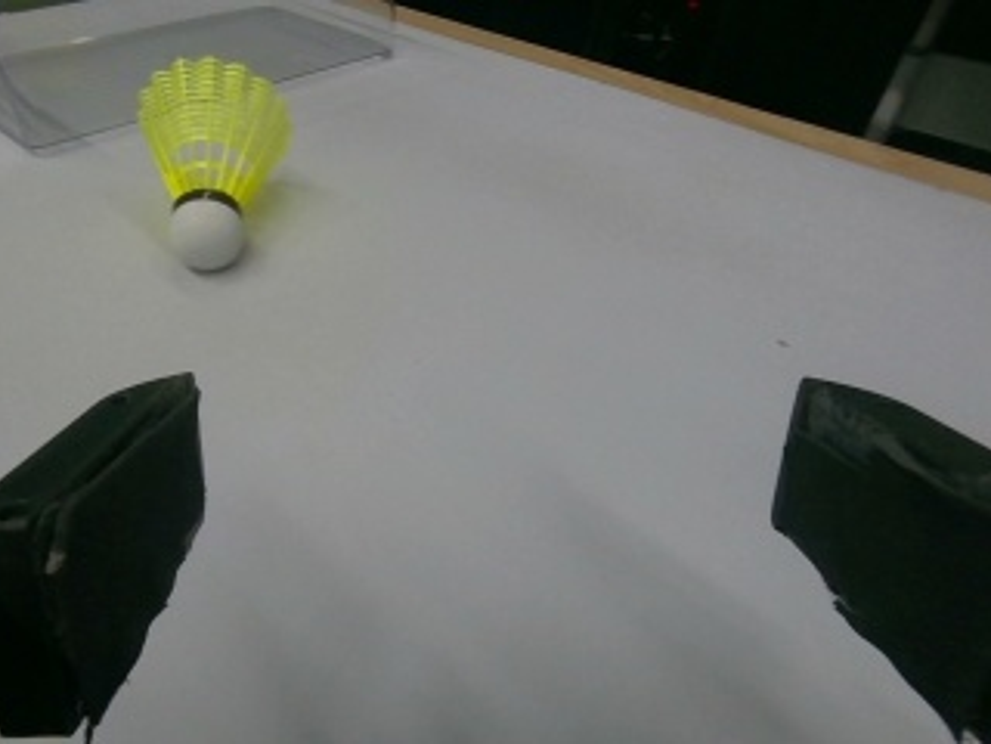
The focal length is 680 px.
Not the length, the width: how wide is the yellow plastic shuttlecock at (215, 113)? 5.4 centimetres
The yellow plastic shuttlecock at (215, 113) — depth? 26.8 centimetres
